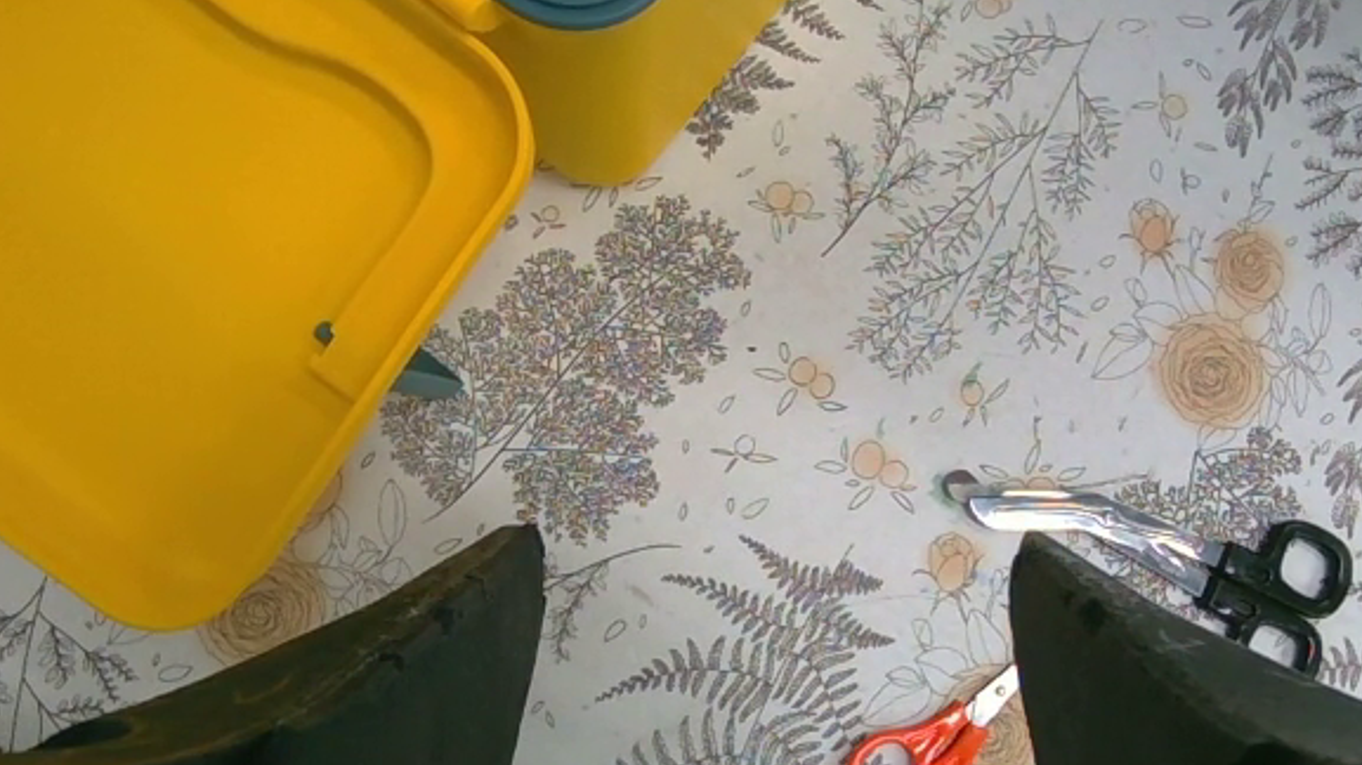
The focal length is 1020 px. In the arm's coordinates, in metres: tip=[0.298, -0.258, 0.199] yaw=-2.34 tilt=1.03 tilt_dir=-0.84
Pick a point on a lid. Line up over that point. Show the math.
Lid: at (156, 147)
Spot straight below the gripper: (710, 567)
Error right in the image ≈ -0.141 m
Error up in the image ≈ 0.101 m
Image right, in the arm's axes = (cos(yaw), sin(yaw)) = (cos(-2.34), sin(-2.34)) = (-0.696, -0.718)
Image up, in the arm's axes = (-sin(yaw), cos(yaw)) = (0.718, -0.696)
Move = error right · image right + error up · image up = -0.141 · (-0.696, -0.718) + 0.101 · (0.718, -0.696) = (0.171, 0.031) m
New position = tip + move = (0.298, -0.258) + (0.171, 0.031) = (0.469, -0.227) m
Distance to move = √(0.171² + 0.031²) = 0.174 m
Already lined up (within 0.02 m)? 0.174 ≥ 0.02, so no
